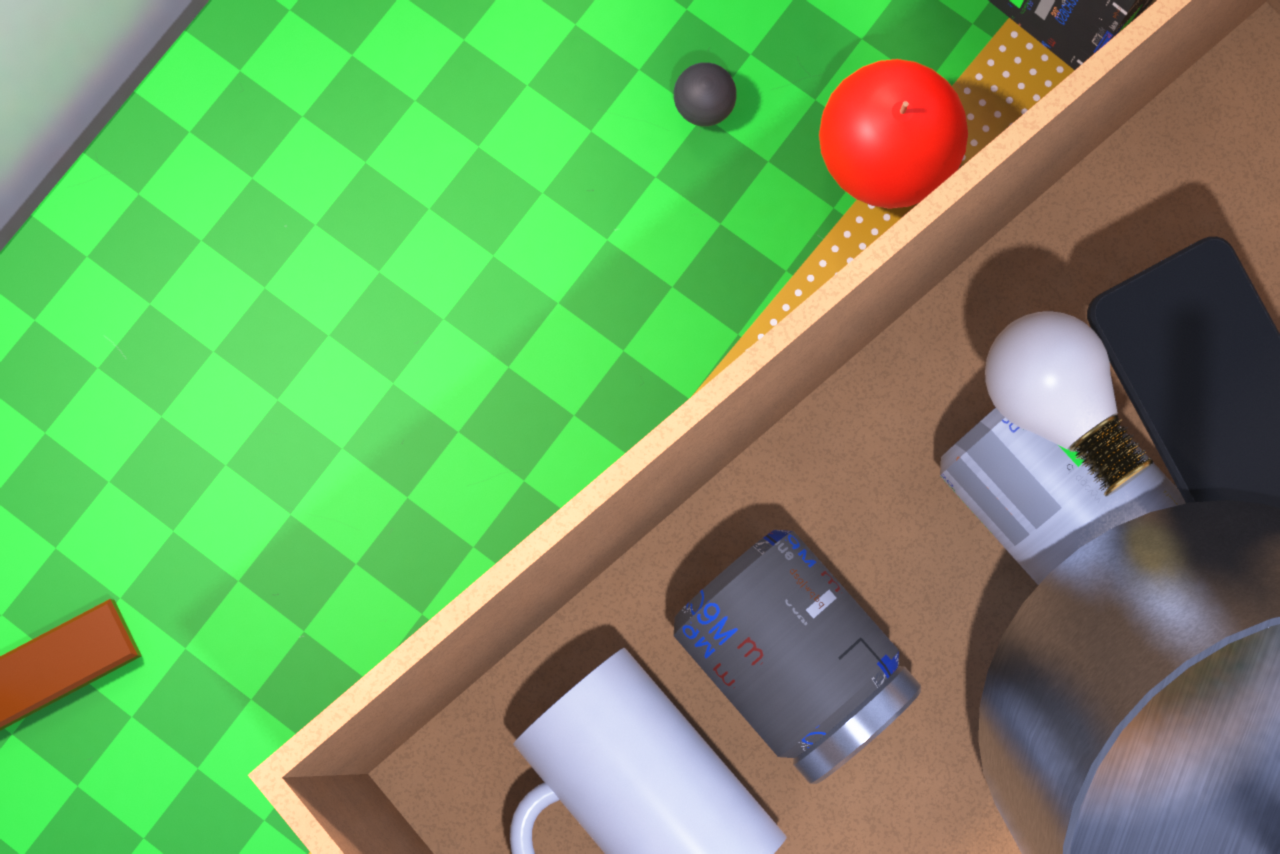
farther one between the ball at (705, 94) and pixel (578, 522)	The ball at (705, 94).
camera range to the jar at (796, 655)	32.3 inches.
lens-to-bulb at (1063, 393) distance	31.1 inches.
estimated depth of pixel (827, 796)	34.7 inches.
pixel (1165, 64) distance from lens	33.3 inches.
